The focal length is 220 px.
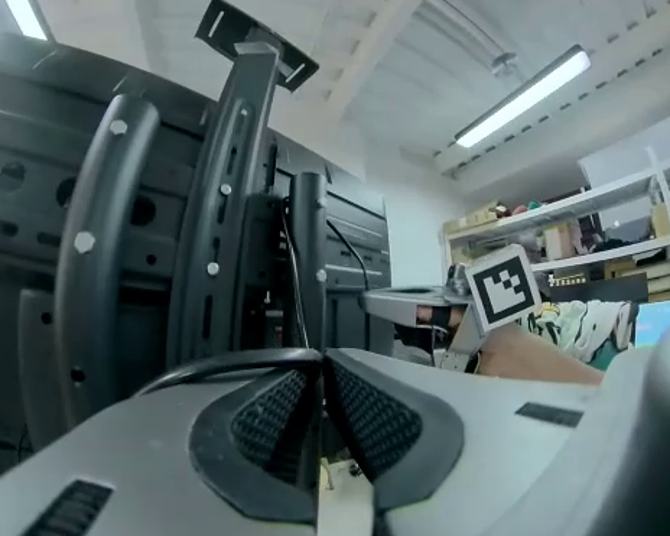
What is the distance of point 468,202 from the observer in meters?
2.919

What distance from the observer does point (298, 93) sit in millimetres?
1515

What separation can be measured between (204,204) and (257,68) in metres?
0.244

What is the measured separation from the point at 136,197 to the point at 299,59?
43.4 centimetres

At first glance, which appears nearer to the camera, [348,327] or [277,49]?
[277,49]

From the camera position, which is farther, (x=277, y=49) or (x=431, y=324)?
(x=277, y=49)

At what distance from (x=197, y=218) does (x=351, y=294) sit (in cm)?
27.5

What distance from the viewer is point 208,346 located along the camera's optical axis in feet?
0.641

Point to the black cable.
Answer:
[210, 370]

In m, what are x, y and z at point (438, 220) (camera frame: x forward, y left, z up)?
(2.392, -1.221, 0.537)

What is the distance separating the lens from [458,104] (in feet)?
5.174

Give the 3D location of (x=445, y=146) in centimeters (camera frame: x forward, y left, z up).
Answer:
(229.0, -140.0, 146.4)

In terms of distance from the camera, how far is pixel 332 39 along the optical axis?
1016 millimetres

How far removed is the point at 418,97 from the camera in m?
1.547

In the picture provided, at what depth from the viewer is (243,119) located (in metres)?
0.227

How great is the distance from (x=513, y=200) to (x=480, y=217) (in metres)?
1.595

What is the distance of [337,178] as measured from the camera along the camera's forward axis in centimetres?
55.0
